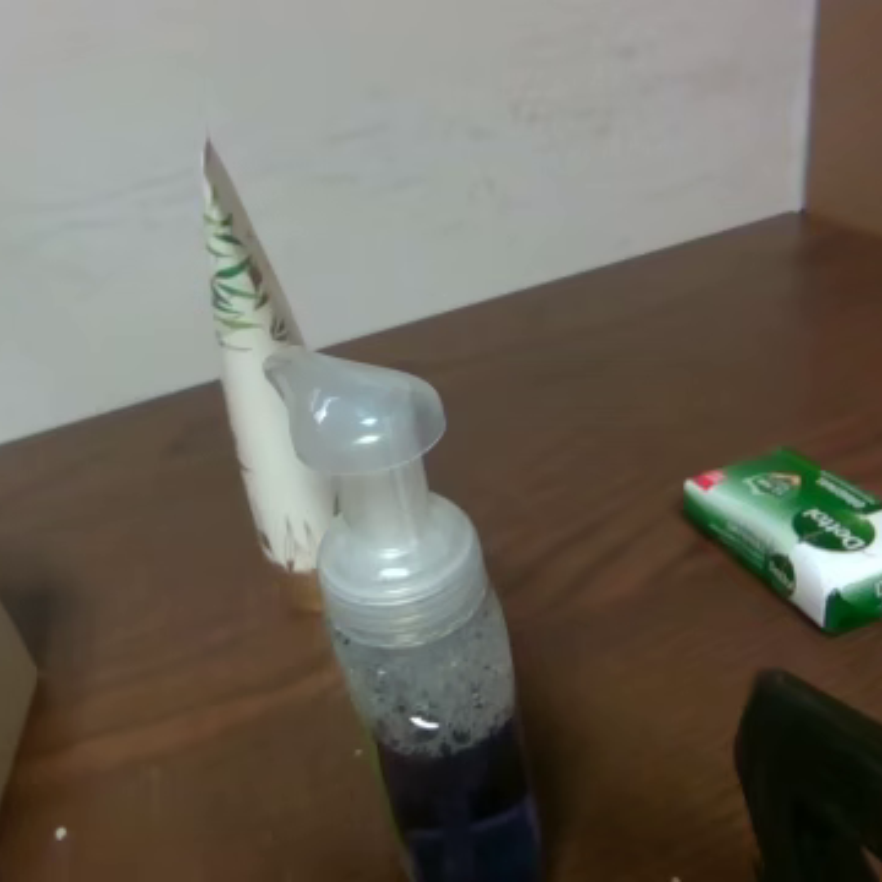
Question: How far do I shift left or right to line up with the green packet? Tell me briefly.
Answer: Should be 186 mm to the right.

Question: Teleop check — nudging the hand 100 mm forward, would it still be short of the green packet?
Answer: Yes

